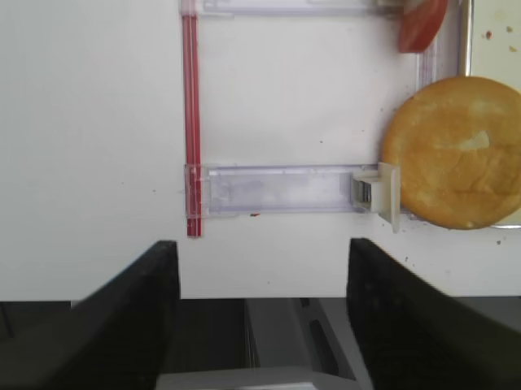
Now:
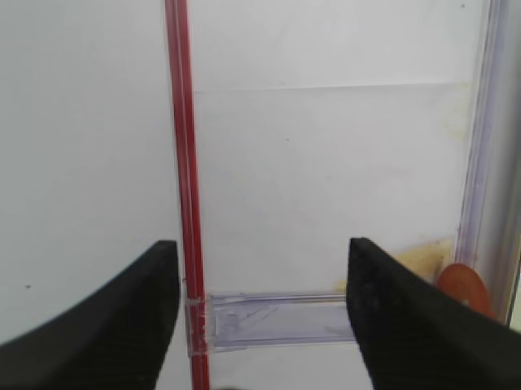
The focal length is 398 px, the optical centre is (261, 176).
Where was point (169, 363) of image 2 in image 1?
[160, 38]
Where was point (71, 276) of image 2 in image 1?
out of view
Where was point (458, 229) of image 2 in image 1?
out of view
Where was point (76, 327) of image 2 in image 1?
on the gripper
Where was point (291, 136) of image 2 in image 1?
out of view
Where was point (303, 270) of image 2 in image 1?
out of view
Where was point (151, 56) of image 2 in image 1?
out of view
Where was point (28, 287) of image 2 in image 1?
out of view
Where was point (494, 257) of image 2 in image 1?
out of view
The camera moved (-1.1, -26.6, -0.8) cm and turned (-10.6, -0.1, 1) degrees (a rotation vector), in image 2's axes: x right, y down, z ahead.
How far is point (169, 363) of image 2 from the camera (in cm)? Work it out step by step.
Same point in image 1: (160, 38)
Lens distortion: small
With the camera's turn undone = (160, 38) rotated by (10.6, 0.1, -1) degrees = (149, -49)
Disparity in y = -49 − 363 = -412 px
Pixels from centre = -49 − 176 = -225 px
Depth = (focal length × move down − pixels from centre × move ahead) / disparity = (398 × (-26.6) − (-225) × (-0.8)) / (-412) = (-10586.8 − 180) / (-412) = -10766.8 / (-412) = 26.1 cm
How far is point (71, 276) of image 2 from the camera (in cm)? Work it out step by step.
Same point in image 1: out of view, so can't triangulate
Depth ≈ 24.1 cm
